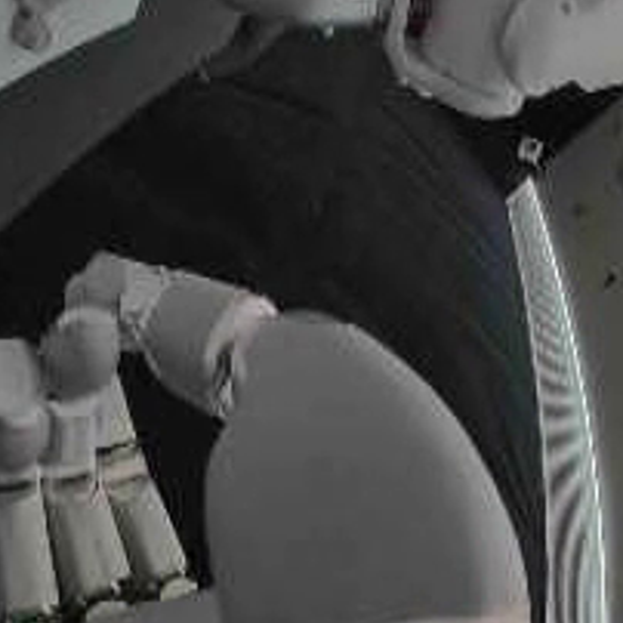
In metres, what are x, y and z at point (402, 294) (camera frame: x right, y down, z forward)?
(0.296, -0.046, 1.354)

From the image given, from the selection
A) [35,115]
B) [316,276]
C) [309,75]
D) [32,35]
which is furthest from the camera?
[309,75]

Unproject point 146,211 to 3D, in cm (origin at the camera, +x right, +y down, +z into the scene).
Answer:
(-35.0, -18.0, 83.8)

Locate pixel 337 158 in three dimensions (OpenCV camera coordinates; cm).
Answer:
(10.4, -43.2, 146.0)

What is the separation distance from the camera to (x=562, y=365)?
1.827 meters

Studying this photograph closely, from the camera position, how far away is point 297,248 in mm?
1103

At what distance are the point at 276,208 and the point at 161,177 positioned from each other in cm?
32.9

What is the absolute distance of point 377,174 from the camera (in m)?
1.614

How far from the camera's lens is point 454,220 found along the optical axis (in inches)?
77.62

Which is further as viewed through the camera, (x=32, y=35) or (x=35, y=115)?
(x=35, y=115)

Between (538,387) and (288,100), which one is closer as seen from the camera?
(288,100)

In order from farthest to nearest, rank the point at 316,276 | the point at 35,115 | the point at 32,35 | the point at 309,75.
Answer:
the point at 309,75, the point at 316,276, the point at 35,115, the point at 32,35

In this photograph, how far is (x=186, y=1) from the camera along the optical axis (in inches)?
17.29

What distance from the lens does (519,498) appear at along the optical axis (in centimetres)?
140.2

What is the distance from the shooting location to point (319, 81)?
1666mm

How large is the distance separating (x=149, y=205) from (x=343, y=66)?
143.5 centimetres

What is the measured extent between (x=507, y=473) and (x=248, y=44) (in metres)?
1.408

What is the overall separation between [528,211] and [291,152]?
83.53 inches

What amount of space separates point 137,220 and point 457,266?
1.371 meters

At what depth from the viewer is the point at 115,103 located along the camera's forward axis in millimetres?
432

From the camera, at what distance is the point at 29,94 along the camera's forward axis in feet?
0.831

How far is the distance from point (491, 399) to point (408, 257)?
52.6 cm
